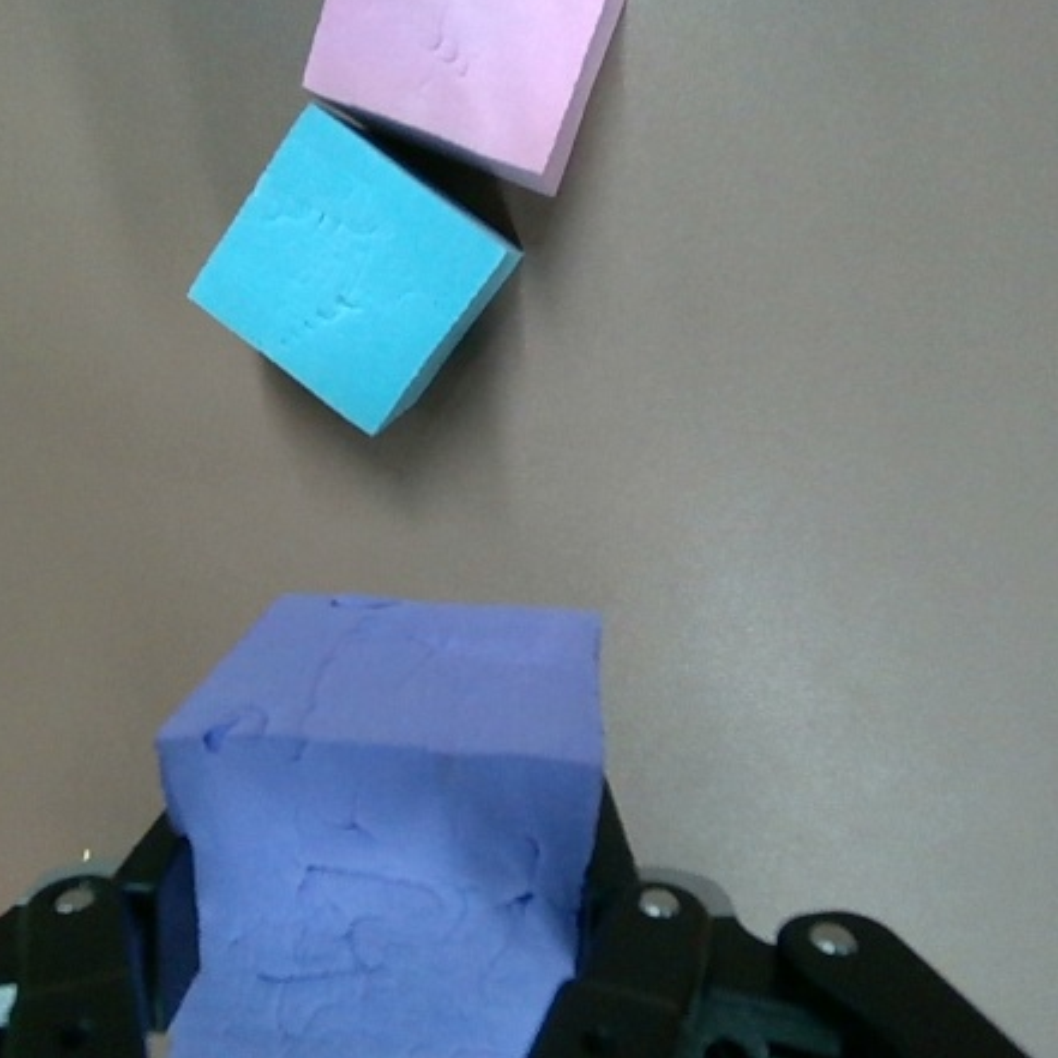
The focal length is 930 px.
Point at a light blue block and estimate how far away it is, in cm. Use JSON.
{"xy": [358, 269], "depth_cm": 23.2}
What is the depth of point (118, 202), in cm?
29.7
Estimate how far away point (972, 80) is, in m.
0.255
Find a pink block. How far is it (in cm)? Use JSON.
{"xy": [471, 25], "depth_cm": 21.4}
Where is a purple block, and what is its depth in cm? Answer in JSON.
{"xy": [389, 831], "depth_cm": 12.3}
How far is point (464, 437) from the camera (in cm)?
29.9
